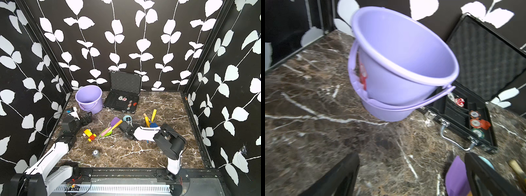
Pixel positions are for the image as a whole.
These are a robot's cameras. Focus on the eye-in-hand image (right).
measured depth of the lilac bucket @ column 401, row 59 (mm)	323
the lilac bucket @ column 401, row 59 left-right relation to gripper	left
